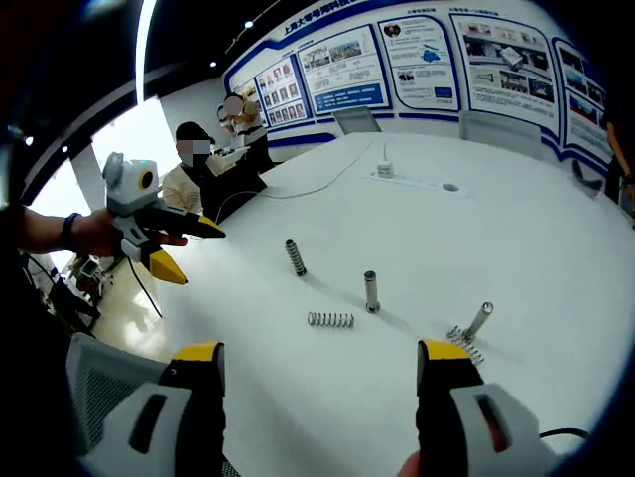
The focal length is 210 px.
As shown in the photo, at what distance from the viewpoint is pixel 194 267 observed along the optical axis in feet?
1.276

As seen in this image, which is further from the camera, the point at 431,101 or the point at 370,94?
the point at 370,94

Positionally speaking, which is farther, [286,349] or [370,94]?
[370,94]

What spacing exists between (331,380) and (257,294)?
0.549ft

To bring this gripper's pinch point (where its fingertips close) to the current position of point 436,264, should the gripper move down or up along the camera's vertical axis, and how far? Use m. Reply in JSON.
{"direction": "up", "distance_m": 0.036}

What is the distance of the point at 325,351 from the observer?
203 millimetres

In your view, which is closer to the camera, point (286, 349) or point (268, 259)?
point (286, 349)

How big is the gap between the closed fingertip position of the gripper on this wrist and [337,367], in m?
0.086

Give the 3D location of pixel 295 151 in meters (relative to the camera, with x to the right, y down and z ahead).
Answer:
(-0.453, -1.619, 3.307)

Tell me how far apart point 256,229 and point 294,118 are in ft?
10.139

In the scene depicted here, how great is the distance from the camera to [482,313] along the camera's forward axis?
0.134 meters

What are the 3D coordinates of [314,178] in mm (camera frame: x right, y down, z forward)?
(-23, -202, 602)

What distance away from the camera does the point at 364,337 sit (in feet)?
0.673

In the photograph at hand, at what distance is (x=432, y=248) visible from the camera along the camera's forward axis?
278 mm

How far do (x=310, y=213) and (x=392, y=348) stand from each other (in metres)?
0.324

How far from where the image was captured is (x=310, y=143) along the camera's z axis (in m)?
2.985

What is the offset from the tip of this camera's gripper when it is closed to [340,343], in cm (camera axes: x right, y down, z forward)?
(1.7, 4.2, 8.1)

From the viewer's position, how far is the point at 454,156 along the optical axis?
550 millimetres

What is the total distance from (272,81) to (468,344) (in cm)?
373.4

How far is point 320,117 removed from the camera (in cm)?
251.3

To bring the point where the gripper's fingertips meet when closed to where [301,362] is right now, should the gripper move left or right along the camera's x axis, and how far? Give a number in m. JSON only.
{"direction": "left", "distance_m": 0.026}

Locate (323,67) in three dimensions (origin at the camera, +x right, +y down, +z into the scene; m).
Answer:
(0.029, -2.233, 1.898)

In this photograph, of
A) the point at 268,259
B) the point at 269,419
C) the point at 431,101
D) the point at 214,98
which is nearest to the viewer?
the point at 269,419

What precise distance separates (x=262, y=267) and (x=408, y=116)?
7.326ft

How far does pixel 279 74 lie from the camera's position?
234.1 cm

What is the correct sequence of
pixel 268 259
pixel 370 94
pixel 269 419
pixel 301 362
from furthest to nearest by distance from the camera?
1. pixel 370 94
2. pixel 268 259
3. pixel 301 362
4. pixel 269 419

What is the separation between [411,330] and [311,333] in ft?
0.367
